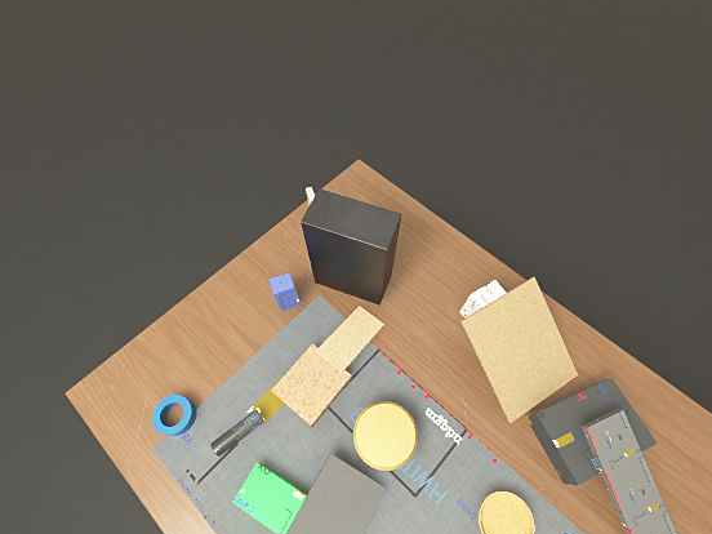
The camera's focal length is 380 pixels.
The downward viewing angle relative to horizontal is 62°.
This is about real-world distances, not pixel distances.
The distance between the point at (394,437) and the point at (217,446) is 23.2 cm.
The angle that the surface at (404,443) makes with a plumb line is 90°.
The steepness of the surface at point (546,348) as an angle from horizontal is 29°.
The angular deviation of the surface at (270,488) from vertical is 90°.
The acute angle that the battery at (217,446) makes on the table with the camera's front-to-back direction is 53°.
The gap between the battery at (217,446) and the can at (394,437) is 12.4 cm.
